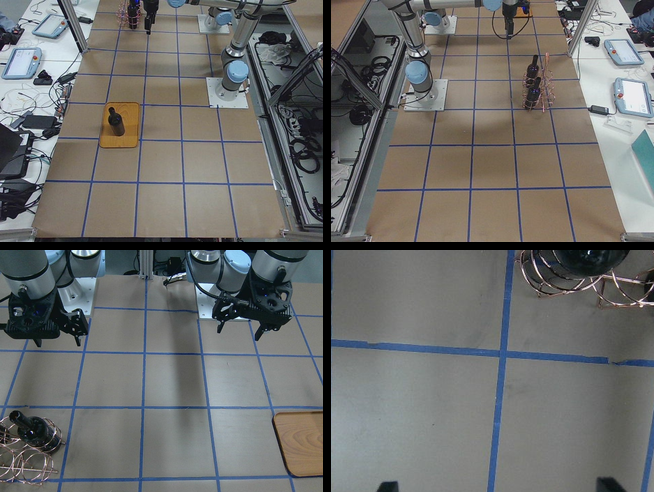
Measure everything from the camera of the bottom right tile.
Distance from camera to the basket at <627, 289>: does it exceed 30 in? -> Nope
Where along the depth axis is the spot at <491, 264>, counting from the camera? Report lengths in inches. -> About 17.2 in
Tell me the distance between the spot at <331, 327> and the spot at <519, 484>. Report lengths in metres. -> About 0.355 m
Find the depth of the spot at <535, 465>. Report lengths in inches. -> About 19.3 in
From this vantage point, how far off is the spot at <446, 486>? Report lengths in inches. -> About 19.0 in
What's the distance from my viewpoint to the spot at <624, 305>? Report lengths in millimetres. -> About 411 mm
